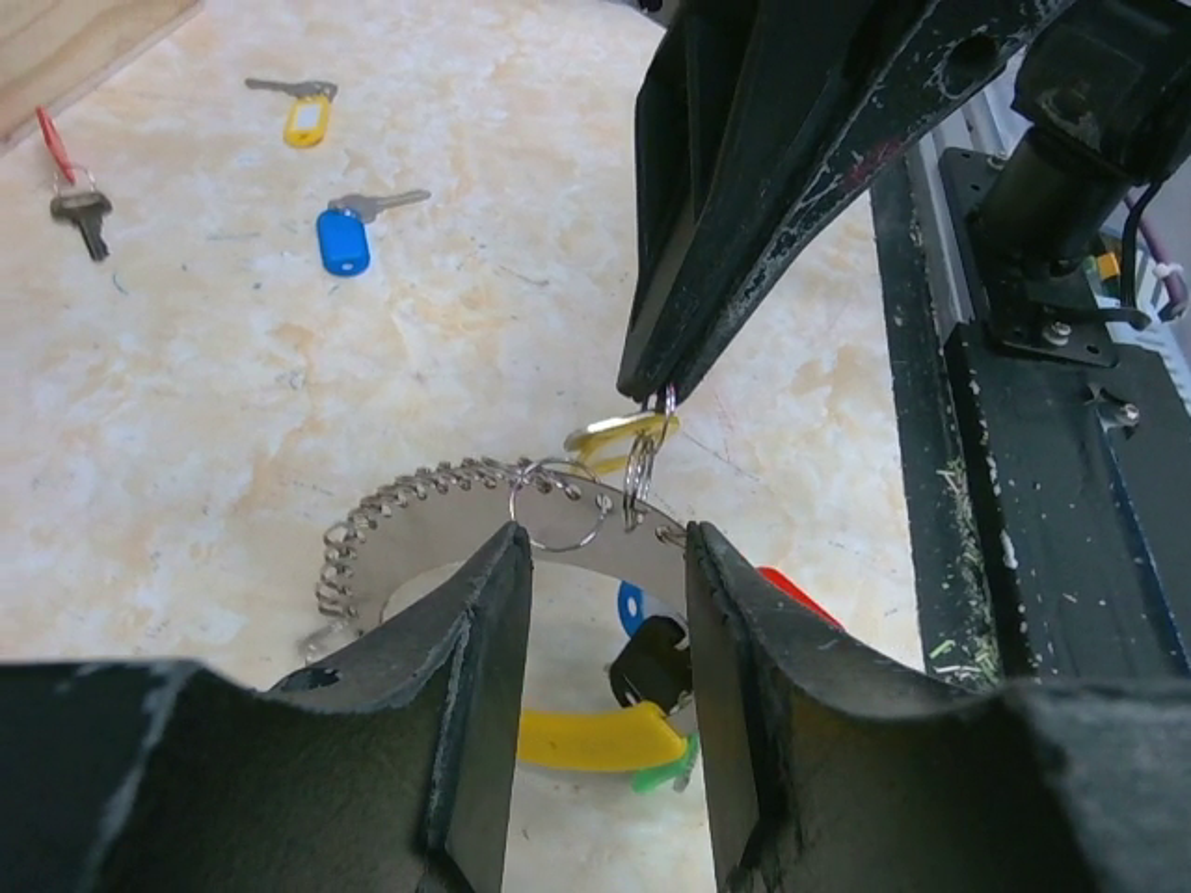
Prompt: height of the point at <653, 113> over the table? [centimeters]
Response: It's 15.7 cm up.

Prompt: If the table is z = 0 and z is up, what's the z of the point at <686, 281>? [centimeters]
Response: Its height is 15.4 cm.

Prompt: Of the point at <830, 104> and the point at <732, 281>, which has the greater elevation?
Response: The point at <830, 104> is higher.

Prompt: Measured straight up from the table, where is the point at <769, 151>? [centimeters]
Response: Its height is 17.6 cm.

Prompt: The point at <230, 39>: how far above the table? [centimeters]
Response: Its height is 0.0 cm.

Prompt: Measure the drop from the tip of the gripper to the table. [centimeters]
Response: I'd estimate 11.1 cm.

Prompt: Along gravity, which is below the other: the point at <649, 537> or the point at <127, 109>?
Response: It's the point at <127, 109>.

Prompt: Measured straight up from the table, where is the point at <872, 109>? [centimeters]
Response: Its height is 18.5 cm.

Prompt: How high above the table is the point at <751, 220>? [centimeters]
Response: Its height is 16.5 cm.

